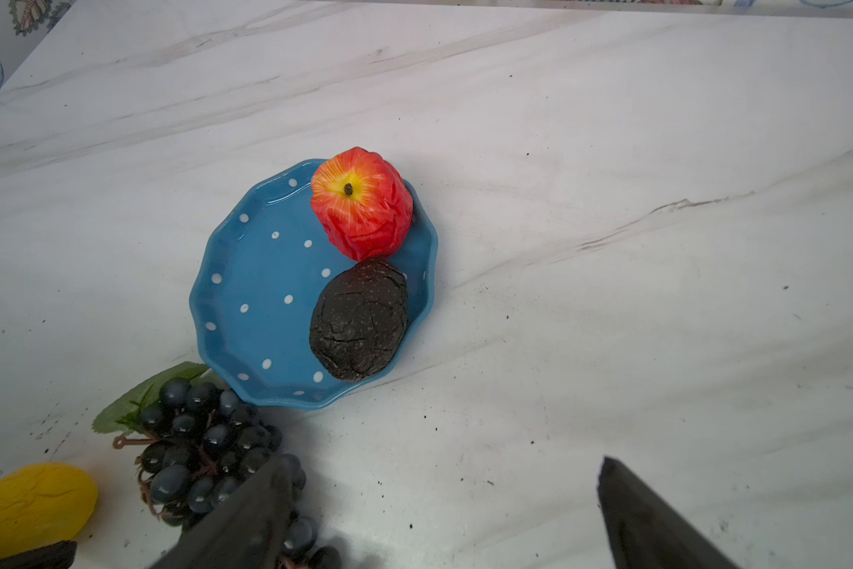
<question>If the gripper ignored the item closer to the image's bottom edge, which of the blackish avocado or the apple would it pick?
A. the apple
B. the blackish avocado</question>
<answer>A</answer>
<question>Which side of the blue polka-dot fruit bowl @ (x=273, y=260) would you tap to send it toward the middle of the picture, right or left?
A. left
B. right</question>
<answer>A</answer>
<question>In the camera view, is neither 'the gripper is left of the blackish avocado' nor 'the blackish avocado is right of the gripper' false?
A. no
B. yes</question>
<answer>A</answer>
<question>Would cropping away the right half of this picture keep the part of the blue polka-dot fruit bowl @ (x=273, y=260) in view?
A. no
B. yes</question>
<answer>B</answer>
